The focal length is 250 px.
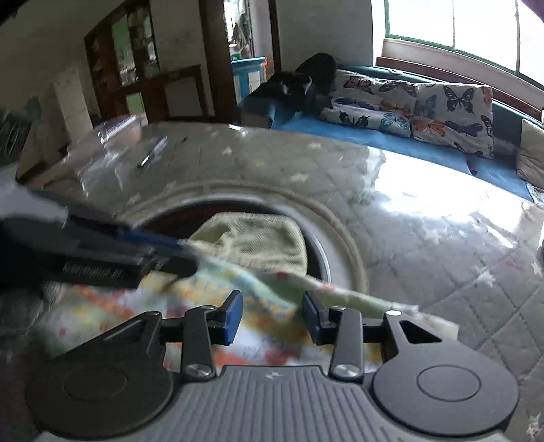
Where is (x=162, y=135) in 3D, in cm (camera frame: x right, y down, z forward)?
(-25.9, -23.9, 53.1)

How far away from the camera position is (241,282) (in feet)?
0.596

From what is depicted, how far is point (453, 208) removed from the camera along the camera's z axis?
0.251 m

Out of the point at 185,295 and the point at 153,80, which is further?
the point at 153,80

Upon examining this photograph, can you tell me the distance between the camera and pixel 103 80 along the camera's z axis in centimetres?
306.2

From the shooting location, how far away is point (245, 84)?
9.583ft

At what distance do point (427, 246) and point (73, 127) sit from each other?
465.7 cm

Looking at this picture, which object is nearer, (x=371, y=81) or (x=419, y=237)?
(x=419, y=237)

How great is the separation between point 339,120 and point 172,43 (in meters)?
2.209

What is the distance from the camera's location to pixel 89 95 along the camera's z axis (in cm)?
315.6

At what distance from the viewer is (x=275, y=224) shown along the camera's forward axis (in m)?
0.233

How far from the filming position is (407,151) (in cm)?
110.4

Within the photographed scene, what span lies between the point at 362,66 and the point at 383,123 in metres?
0.556

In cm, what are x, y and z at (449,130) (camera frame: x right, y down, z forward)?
(109.5, -64.9, 116.7)

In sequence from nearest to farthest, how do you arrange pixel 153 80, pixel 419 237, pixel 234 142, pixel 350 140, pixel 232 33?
pixel 419 237 → pixel 234 142 → pixel 350 140 → pixel 153 80 → pixel 232 33

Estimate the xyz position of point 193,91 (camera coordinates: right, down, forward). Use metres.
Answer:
(-0.858, -1.588, 2.370)

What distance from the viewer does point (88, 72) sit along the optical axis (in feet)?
9.724

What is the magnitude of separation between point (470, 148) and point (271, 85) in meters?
1.271

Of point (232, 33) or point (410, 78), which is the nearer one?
point (410, 78)

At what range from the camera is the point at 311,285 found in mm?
169

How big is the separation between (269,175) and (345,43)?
5.970 feet

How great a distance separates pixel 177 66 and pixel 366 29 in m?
2.043

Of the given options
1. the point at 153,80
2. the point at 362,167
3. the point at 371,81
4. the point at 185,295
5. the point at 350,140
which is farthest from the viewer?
the point at 153,80
